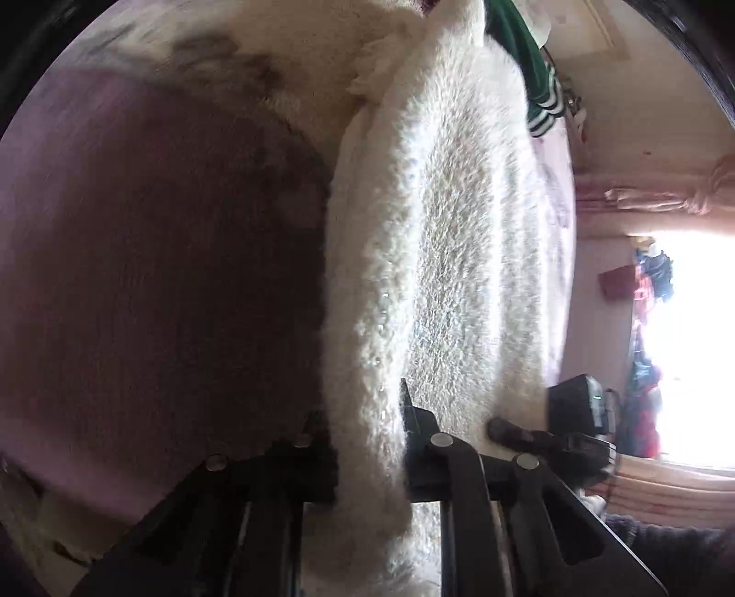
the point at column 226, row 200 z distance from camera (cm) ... 12.8
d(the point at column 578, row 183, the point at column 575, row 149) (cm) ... 23.5
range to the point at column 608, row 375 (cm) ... 112.4
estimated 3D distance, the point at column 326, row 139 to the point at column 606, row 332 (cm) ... 175.7
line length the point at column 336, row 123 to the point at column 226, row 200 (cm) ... 8.3
